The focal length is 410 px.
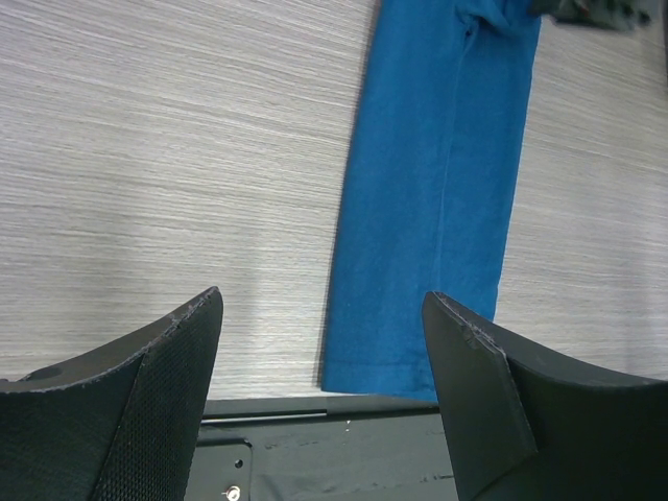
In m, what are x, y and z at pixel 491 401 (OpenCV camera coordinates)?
(0.035, 0.033, 0.091)

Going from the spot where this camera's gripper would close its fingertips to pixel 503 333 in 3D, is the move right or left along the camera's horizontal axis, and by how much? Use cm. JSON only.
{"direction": "right", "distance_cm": 4.6}

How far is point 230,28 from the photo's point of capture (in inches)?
13.44

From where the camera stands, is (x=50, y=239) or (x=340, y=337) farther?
(x=340, y=337)

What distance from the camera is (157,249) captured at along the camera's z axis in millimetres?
307

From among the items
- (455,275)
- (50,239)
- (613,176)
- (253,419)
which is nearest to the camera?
(50,239)

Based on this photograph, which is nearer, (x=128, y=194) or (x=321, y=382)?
(x=128, y=194)

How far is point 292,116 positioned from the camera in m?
0.357

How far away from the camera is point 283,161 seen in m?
0.350

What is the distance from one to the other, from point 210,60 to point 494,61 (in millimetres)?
304

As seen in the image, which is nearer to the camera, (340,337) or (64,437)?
(64,437)

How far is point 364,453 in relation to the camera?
13.94 inches

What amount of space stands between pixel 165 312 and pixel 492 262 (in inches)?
12.47

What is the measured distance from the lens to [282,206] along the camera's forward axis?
13.63 inches

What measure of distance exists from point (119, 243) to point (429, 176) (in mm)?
280

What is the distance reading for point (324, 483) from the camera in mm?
338

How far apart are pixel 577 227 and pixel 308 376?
36.5cm

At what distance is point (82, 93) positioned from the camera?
0.296 m

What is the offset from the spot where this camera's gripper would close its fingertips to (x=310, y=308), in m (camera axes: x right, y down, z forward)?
(-0.017, 0.029, 0.200)

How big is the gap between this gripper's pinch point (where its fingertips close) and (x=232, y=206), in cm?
20.6

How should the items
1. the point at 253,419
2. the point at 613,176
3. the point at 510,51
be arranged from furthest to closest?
the point at 613,176, the point at 510,51, the point at 253,419

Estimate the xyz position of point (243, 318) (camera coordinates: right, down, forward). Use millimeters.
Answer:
(-73, 53, 327)

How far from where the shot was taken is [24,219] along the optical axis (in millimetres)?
276

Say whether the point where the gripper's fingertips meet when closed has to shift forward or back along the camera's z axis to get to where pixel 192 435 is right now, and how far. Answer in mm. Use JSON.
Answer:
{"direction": "back", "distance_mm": 32}

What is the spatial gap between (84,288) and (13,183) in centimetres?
8.5

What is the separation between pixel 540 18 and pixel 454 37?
135 millimetres

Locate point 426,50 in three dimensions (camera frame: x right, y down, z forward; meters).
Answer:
(0.092, -0.203, 0.410)
